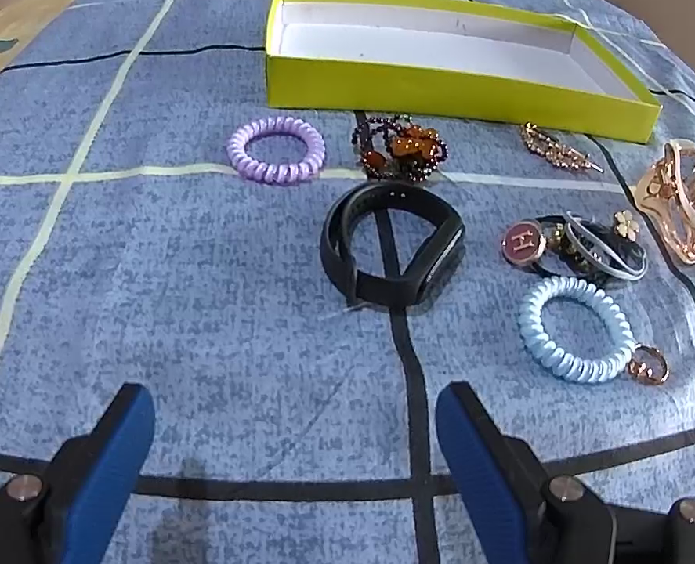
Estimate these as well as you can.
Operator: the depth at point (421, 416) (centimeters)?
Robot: Its depth is about 15.7 cm.
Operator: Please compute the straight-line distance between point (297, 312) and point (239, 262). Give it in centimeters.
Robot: They're about 3.5 cm apart.
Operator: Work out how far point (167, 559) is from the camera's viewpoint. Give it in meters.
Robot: That's 0.118 m.
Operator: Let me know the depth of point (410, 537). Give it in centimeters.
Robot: The camera is 13.1 cm from point (410, 537).
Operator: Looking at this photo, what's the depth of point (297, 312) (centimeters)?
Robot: The camera is 18.1 cm from point (297, 312).
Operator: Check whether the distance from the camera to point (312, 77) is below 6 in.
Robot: No.
